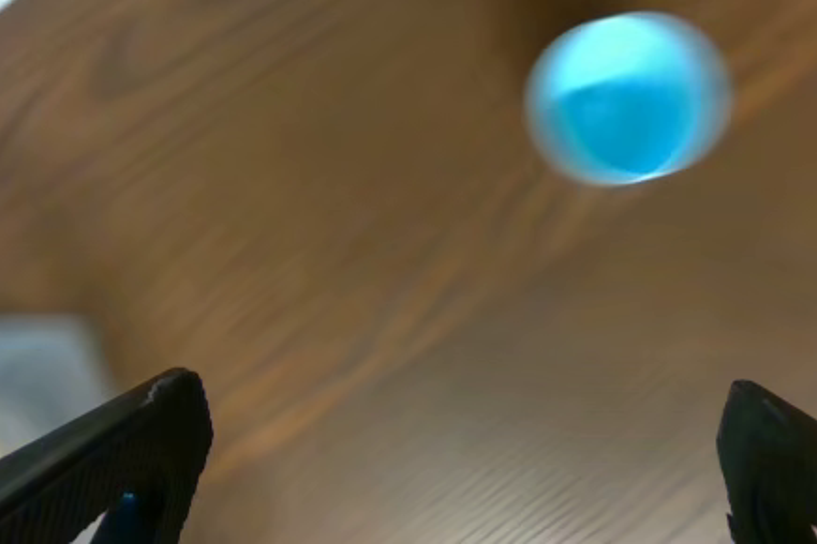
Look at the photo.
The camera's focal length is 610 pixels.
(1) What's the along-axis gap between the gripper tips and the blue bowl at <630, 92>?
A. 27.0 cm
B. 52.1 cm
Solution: A
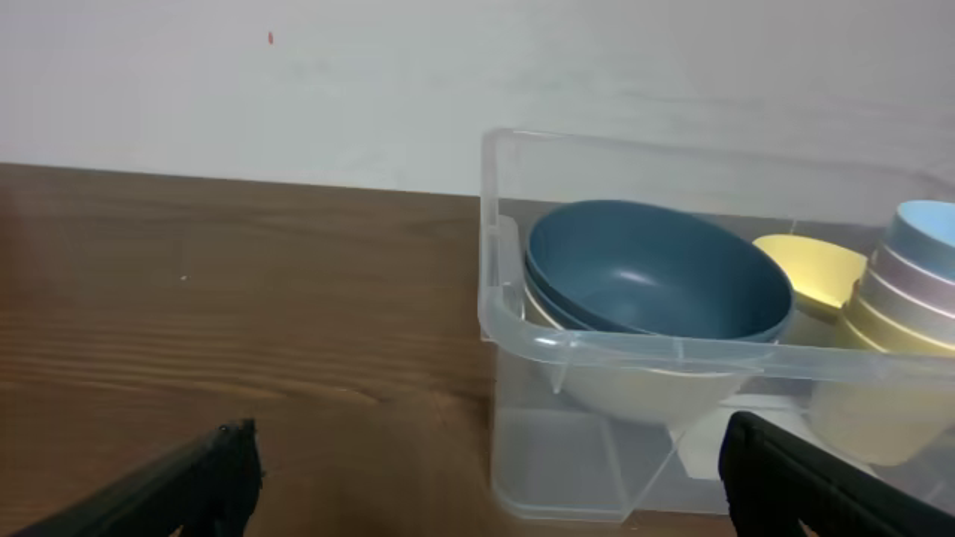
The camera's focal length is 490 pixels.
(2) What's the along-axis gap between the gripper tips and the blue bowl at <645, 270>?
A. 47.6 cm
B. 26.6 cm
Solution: B
